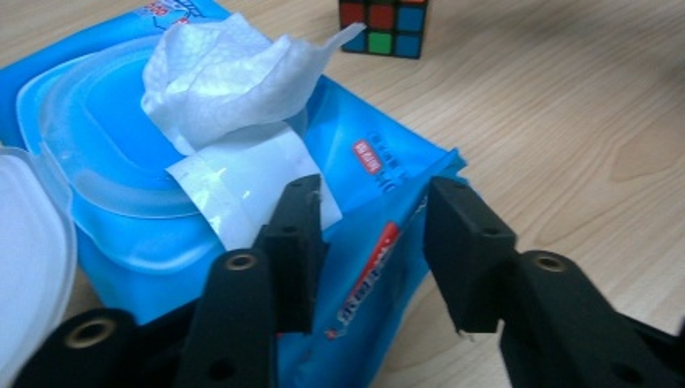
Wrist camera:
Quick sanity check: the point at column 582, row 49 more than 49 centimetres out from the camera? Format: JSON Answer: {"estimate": false}
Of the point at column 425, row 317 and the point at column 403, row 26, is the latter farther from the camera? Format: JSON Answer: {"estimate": true}
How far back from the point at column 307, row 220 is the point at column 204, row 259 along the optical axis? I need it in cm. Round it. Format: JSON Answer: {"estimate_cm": 3}
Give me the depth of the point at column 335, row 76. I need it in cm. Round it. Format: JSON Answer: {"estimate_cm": 23}
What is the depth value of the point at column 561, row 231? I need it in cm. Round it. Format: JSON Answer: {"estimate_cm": 16}
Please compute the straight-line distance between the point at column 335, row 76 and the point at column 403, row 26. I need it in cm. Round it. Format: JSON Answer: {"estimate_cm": 5}
